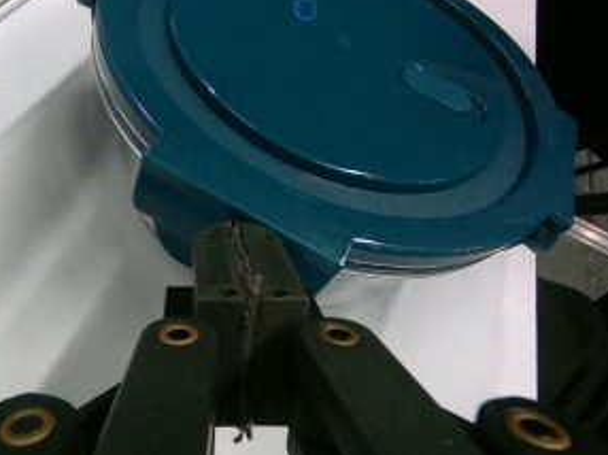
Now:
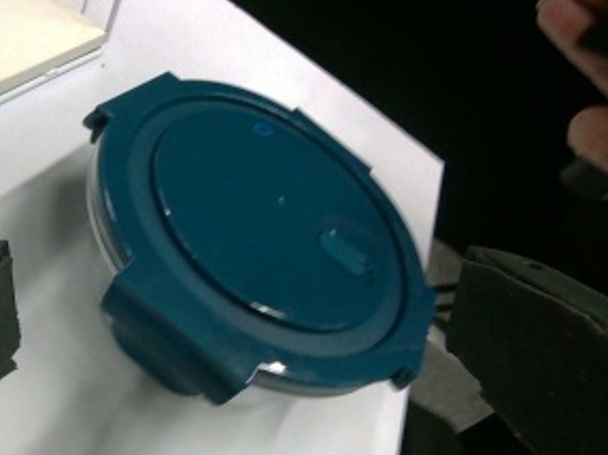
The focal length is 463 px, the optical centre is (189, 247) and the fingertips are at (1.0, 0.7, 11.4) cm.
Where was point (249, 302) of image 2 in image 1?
[324, 164]
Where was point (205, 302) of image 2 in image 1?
[265, 173]
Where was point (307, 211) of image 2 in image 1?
[380, 46]
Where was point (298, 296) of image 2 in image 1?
[388, 149]
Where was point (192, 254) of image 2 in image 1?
[238, 117]
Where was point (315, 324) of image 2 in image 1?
[419, 179]
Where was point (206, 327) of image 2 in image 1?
[272, 202]
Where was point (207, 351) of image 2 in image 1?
[279, 230]
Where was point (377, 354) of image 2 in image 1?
[510, 204]
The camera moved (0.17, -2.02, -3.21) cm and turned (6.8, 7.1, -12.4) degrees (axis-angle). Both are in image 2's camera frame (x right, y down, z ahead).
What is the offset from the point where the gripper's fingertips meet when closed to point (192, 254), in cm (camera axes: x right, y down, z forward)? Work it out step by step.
Match in image 1: (238, 117)
Lens distortion: small
With the camera's turn undone = (238, 117) rotated by (-6.8, -7.1, 12.4) degrees = (200, 182)
Shift in y = 182 - 254 = -72 px
Pixels from centre = 182 - 247 = -65 px
Depth = (focal length × move down - pixels from centre × move ahead) / shift = (463 × (-2.02) - (-65) × (-3.21)) / (-72) = (-935.26 - 208.65) / (-72) = -1143.91 / (-72) = 15.9 cm
Right of the camera = (x - centre x) × depth / focal length = (192 - 189) × 15.9 / 463 = 0.1 cm
Down from the camera = (y - centre y) × depth / focal length = (254 - 247) × 15.9 / 463 = 0.2 cm
Offset = (right, down, depth) - fingertips = (0.1, 0.2, 15.9) - (1.0, 0.7, 11.4) = (-0.9, -0.5, 4.5) cm
Between the fingers? no
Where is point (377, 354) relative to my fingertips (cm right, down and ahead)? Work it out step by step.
Match in image 1: (510, 204)
Lens distortion: small
With the camera's turn undone = (510, 204) rotated by (-6.8, -7.1, 12.4) degrees = (429, 319)
Shift in x = 429 - 377 = 52 px
Pixels from centre = 429 - 189 = 240 px
Depth = (focal length × move right - pixels from centre × move ahead) / shift = (463 × 0.17 - 240 × (-3.21)) / 52 = (78.71 - (-770.4)) / 52 = 849.11 / 52 = 16.3 cm
Right of the camera = (x - centre x) × depth / focal length = (377 - 189) × 16.3 / 463 = 6.6 cm
Down from the camera = (y - centre y) × depth / focal length = (354 - 247) × 16.3 / 463 = 3.8 cm
Offset = (right, down, depth) - fingertips = (6.6, 3.8, 16.3) - (1.0, 0.7, 11.4) = (5.6, 3.1, 4.9) cm
Between the fingers? no
